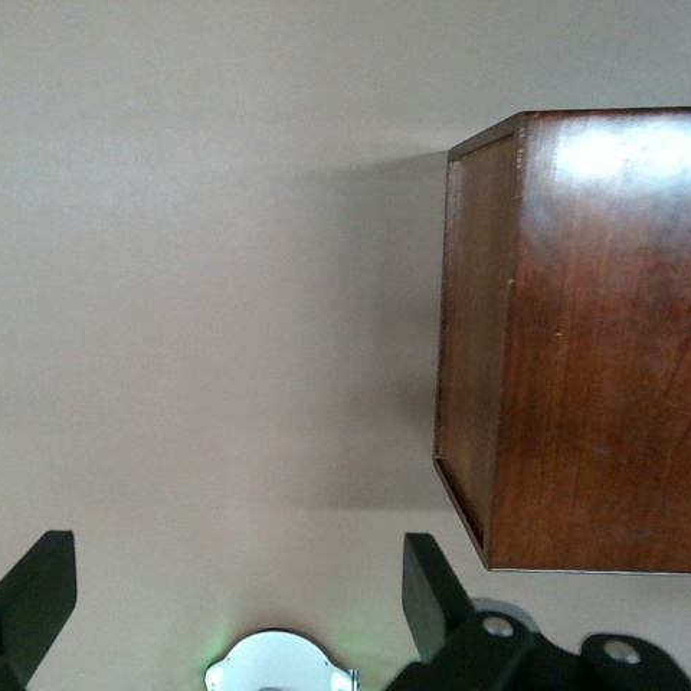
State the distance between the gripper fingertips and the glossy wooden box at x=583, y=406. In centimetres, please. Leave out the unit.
34.0
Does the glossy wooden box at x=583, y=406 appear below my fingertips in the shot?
no
